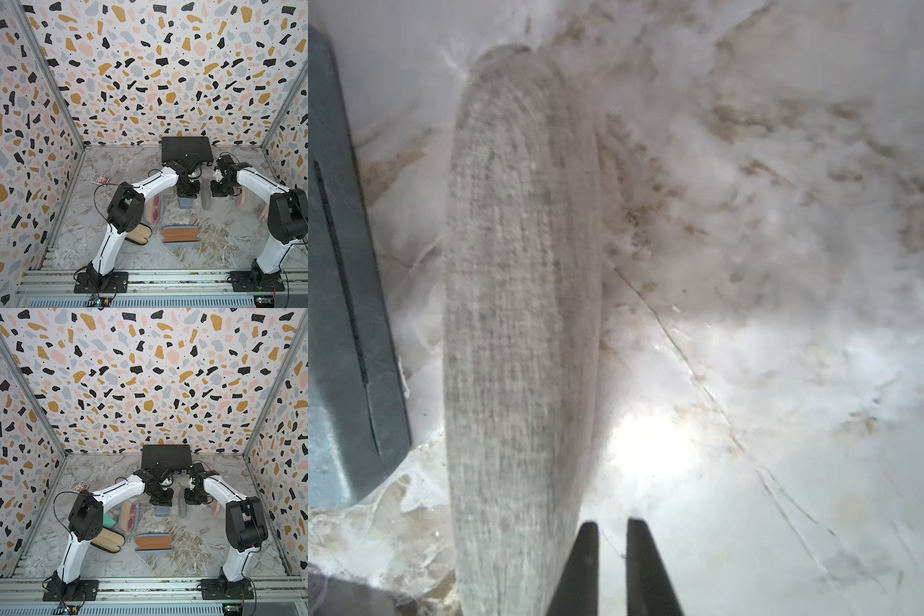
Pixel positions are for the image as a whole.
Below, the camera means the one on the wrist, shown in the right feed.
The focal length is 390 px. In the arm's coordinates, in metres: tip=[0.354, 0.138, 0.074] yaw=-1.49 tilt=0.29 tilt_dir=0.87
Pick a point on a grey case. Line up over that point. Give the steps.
Grey case: at (519, 305)
Where the gripper would land: (648, 421)
Offset right in the image ≈ -0.021 m
Offset up in the image ≈ 0.056 m
Image right, in the arm's axes = (cos(yaw), sin(yaw)) = (cos(-1.49), sin(-1.49)) = (0.081, -0.997)
Image up, in the arm's axes = (-sin(yaw), cos(yaw)) = (0.997, 0.081)
Move = offset right × image right + offset up × image up = -0.021 × (0.081, -0.997) + 0.056 × (0.997, 0.081) = (0.054, 0.025) m
Target = tip + move = (0.354, 0.138) + (0.054, 0.025) = (0.408, 0.163) m
Length of the move = √(0.054² + 0.025²) = 0.060 m
Lined up before the move (within 0.02 m)? 0.060 ≥ 0.02, so no
